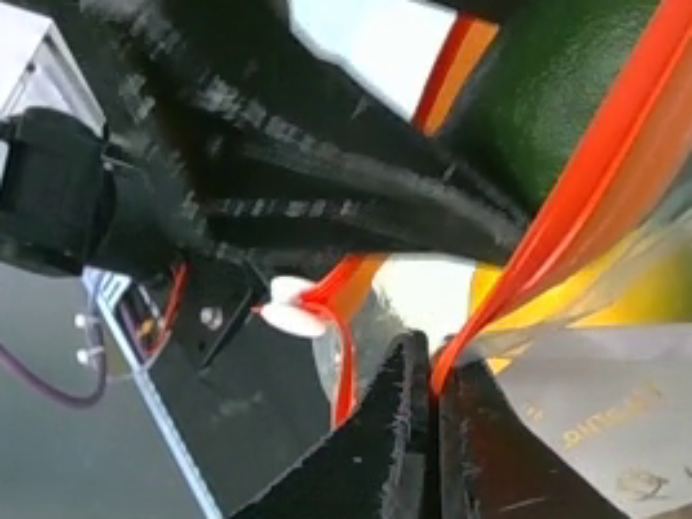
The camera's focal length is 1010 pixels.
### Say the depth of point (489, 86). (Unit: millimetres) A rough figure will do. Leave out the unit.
204

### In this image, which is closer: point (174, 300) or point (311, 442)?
point (311, 442)

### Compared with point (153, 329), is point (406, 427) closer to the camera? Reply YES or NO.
YES

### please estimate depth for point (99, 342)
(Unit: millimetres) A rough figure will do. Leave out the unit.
722

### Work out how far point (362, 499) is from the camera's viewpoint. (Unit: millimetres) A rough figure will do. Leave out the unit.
87

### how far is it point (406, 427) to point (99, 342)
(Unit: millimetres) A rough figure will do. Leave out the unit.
642

